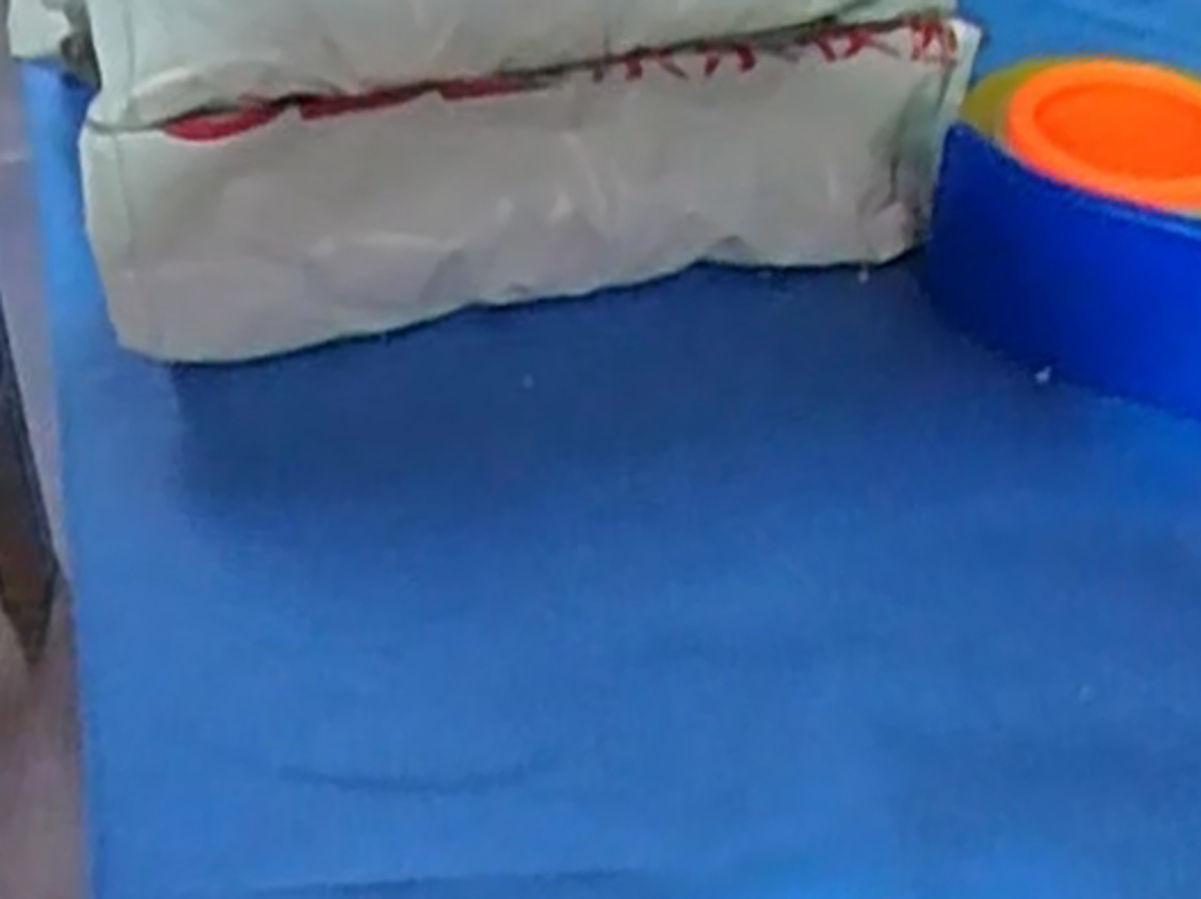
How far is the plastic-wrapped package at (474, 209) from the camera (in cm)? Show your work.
Opposite edges: (91, 247), (944, 138)
Actual size ≈ 25.2 cm
Size in the image = √((944 - 91)² + (247 - 138)²) = 860 px
Focal length ≈ 1770 px
Depth = focal length · actual size / size in the image = 1770 · 25.2 / 860 = 51.9 cm
